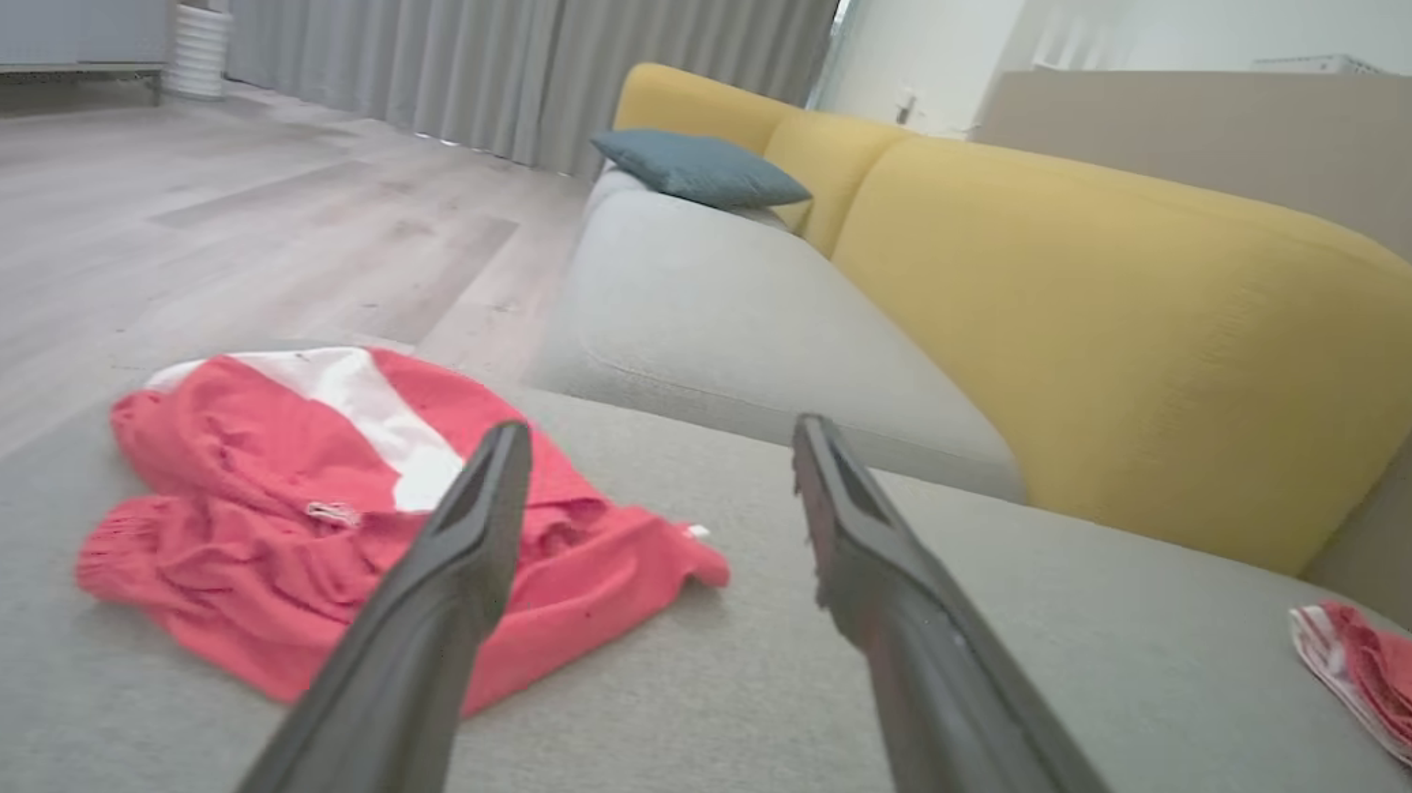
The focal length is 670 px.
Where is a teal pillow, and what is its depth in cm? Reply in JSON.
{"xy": [697, 169], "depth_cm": 170.9}
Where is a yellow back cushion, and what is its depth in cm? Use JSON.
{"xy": [1187, 339], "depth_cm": 65.3}
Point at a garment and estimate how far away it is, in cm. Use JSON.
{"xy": [297, 448], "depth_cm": 30.8}
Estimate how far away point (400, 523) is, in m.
0.271
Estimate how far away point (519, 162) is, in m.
3.626
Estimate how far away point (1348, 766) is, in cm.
33.6
